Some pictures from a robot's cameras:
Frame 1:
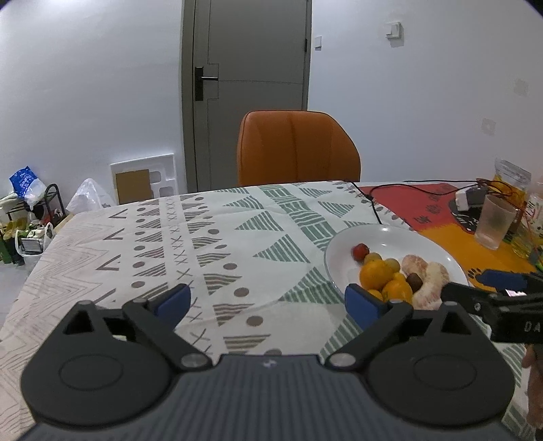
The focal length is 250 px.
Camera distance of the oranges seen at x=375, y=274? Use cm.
27.4
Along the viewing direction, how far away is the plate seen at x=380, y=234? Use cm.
36.1
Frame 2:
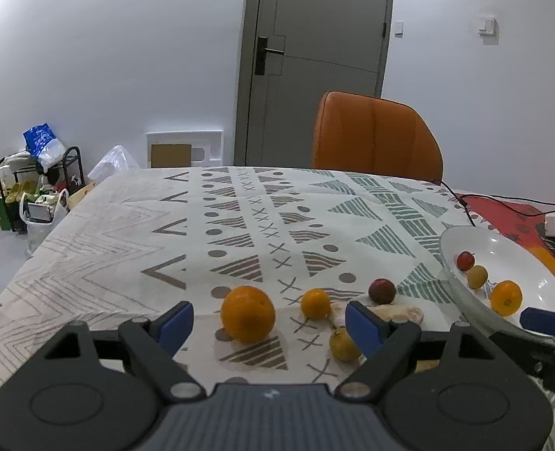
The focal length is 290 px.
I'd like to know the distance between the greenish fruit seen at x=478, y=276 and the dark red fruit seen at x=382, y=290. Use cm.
13.1
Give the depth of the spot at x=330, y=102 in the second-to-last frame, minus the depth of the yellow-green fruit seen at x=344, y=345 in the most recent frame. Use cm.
123.3
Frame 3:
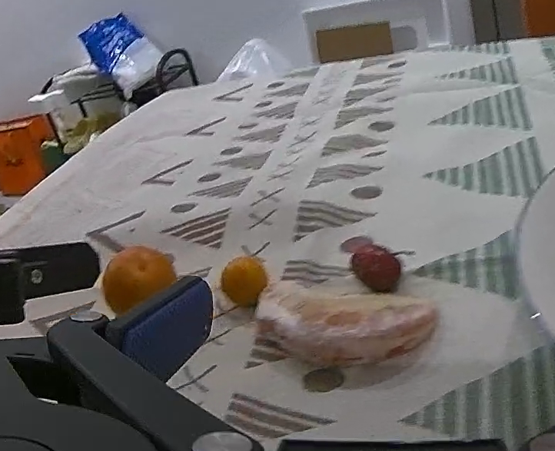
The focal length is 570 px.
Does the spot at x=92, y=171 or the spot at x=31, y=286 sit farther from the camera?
spot at x=92, y=171
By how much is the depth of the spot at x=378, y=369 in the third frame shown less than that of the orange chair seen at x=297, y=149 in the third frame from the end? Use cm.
62.0
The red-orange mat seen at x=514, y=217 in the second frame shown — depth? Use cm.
52.6
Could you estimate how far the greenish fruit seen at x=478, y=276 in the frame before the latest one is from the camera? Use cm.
26.3
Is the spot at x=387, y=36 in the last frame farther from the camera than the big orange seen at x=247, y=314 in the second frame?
Yes
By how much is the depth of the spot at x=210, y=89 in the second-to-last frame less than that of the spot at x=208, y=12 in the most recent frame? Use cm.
39.9
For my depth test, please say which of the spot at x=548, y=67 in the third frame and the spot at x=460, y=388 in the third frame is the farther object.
spot at x=548, y=67 in the third frame
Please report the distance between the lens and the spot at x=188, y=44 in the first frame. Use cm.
121.6
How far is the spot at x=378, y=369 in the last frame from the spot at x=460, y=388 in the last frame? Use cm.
3.7
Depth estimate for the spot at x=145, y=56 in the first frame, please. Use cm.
116.2
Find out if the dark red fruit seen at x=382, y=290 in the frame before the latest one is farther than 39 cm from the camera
No
